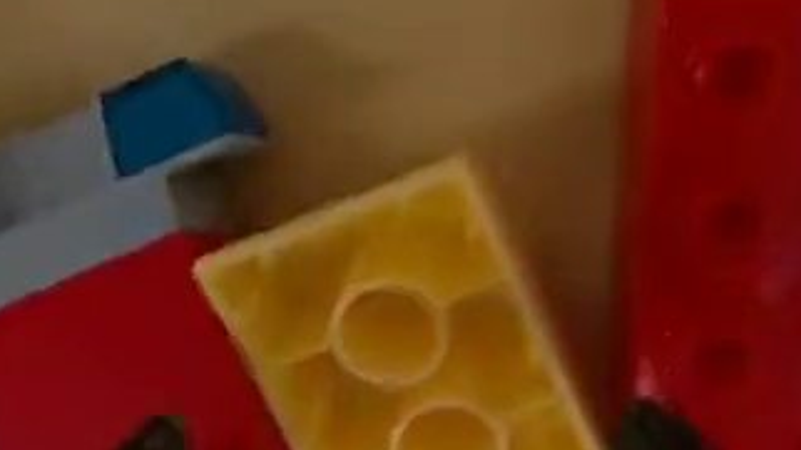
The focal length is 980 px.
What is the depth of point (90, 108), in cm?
12.1
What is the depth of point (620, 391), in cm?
12.4
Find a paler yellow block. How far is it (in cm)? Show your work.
Location: (386, 319)
Opposite edges: (292, 442), (549, 334)
Size in the image = √((549 - 292)² + (442 - 334)²) = 279 px
Real size ≈ 3.2 cm
Depth = focal length · real size / size in the image = 980 · 3.2 / 279 = 11.2 cm
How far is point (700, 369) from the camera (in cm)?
11.3
